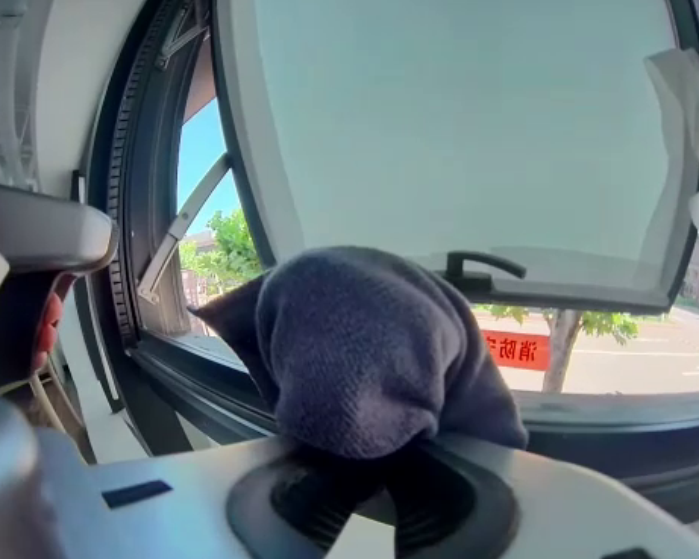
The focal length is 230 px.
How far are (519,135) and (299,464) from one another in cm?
39.4

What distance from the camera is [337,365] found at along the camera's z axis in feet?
0.225

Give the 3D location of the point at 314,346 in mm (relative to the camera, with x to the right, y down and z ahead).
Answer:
(-12, 21, 73)

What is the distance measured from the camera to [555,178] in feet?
0.755

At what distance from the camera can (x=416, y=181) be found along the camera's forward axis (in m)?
0.327

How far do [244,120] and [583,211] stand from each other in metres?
0.605

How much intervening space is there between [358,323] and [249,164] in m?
0.487

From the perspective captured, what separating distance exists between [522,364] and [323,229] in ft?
13.348

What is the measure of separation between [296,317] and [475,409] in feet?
0.270

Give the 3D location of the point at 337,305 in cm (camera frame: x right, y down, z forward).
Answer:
(-0.4, 0.8, 7.5)

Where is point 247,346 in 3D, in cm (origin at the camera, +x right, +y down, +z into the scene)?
(-4.8, 3.0, 10.0)

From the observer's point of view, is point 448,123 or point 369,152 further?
point 369,152

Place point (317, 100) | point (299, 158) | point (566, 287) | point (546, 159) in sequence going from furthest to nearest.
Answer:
point (299, 158), point (317, 100), point (566, 287), point (546, 159)

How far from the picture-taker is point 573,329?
2218 mm

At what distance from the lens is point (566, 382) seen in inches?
91.83

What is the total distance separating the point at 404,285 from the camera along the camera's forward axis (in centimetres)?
8.0

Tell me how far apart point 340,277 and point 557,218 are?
0.353 m

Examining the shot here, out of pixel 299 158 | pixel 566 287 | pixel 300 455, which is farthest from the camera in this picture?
pixel 299 158

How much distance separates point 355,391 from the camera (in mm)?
65

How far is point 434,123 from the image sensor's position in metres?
0.282

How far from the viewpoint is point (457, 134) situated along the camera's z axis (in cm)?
27.4

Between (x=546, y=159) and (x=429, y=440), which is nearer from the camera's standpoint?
(x=429, y=440)

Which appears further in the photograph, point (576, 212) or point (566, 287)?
point (566, 287)
